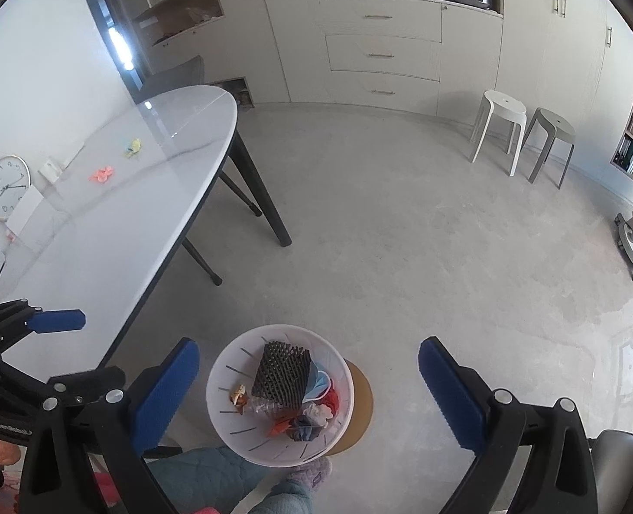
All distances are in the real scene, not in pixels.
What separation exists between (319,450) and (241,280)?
0.895 m

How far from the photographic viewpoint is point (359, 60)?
150.1 cm

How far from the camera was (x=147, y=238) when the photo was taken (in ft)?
1.027

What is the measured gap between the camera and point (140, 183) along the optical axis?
1.318 feet

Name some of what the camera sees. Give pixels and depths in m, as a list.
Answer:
- yellow-blue scrap [134,147]: 0.478 m
- pink scrap [102,174]: 0.450 m

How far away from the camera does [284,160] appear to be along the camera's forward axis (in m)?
1.591

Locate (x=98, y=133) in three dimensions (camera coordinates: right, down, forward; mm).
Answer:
(-922, -540, 761)

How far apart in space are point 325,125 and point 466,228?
47.70 inches

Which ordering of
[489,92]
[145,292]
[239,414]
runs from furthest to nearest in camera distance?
1. [489,92]
2. [239,414]
3. [145,292]

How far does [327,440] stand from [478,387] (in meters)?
0.414

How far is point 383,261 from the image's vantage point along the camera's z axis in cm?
110.2

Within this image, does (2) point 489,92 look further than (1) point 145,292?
Yes

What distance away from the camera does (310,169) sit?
4.938 feet

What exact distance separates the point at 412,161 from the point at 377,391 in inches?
49.06

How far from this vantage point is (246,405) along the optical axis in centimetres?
45.8

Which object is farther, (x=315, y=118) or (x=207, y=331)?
(x=315, y=118)

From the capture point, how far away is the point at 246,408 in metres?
0.458

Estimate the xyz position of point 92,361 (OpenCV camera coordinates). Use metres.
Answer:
(-0.273, 0.126, 0.222)
